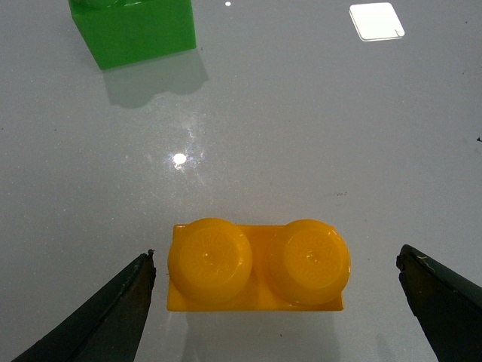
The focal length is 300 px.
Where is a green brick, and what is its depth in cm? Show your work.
Position in the image: (134, 31)
Edge pixels: (81, 35), (194, 35)
Size in the image = 194 − 81 = 113 px
Real size ≈ 6.5 cm
Depth = focal length × real size ÷ size in the image = 300 × 6.5 ÷ 113 = 17.3 cm
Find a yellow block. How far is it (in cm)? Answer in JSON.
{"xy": [258, 265], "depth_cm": 10.2}
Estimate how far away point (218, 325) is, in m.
0.141
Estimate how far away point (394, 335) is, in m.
0.143
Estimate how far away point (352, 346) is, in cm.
14.0
